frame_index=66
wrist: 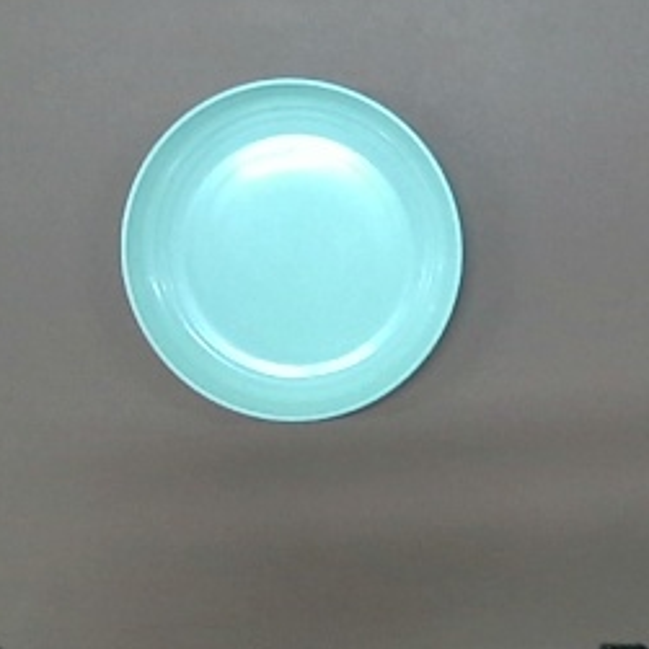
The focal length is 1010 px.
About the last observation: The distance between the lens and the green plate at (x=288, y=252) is 59.7 cm.
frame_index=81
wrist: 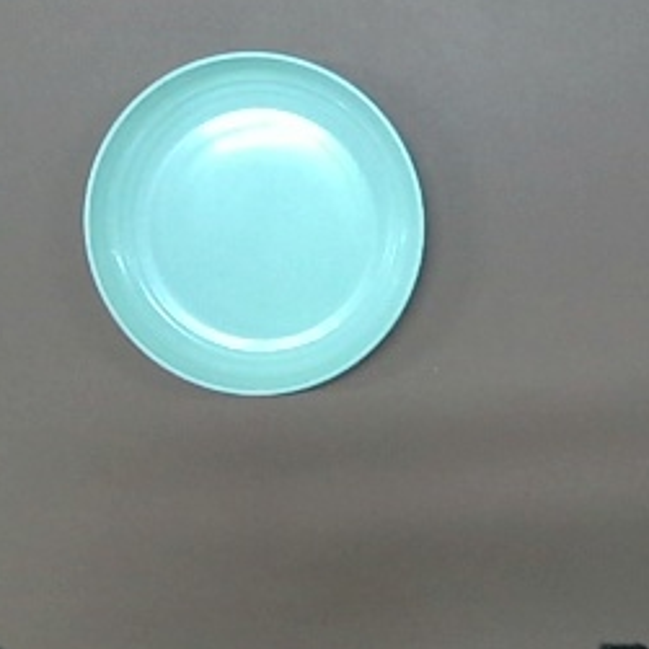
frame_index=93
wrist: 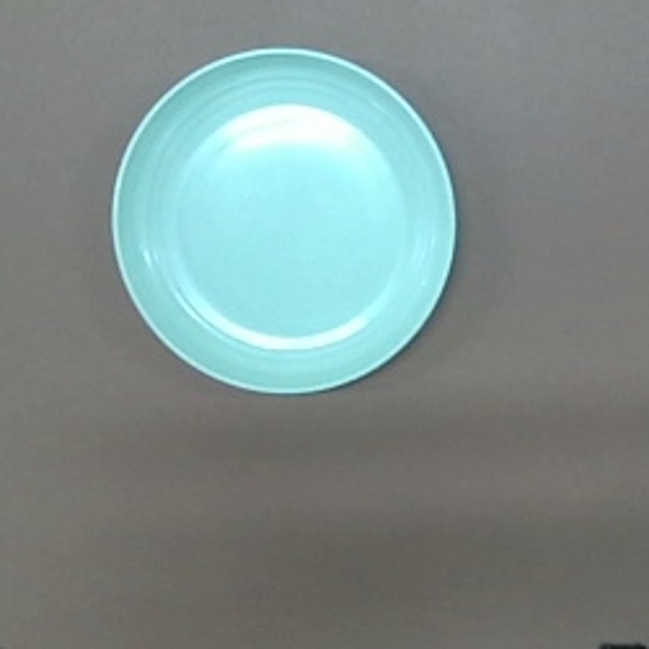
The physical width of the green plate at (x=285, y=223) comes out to 19.9 cm.
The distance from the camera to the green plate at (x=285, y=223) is 59.4 cm.
